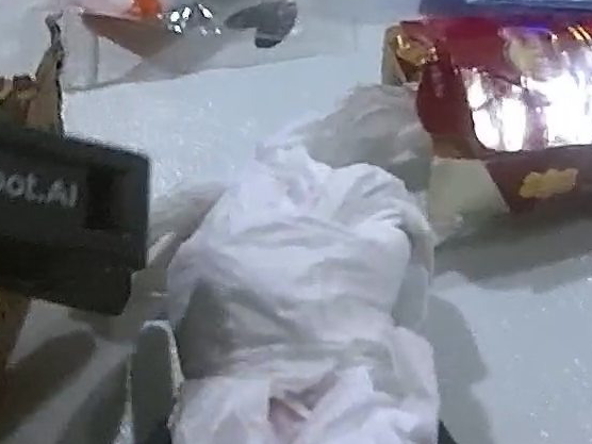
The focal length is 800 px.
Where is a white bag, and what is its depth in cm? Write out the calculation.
Position in the image: (305, 426)
Edges: (180, 398), (437, 397)
Span in the image = sqrt((437 - 180)**2 + (398 - 397)**2) = 257 px
True span ~ 3.8 cm
Distance from the camera = focal length * true span / span in the image = 800 * 3.8 / 257 = 11.8 cm
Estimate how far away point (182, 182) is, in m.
0.23
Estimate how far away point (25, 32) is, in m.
0.30
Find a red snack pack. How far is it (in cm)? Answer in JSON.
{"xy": [589, 114], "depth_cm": 19.0}
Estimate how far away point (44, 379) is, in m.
0.20
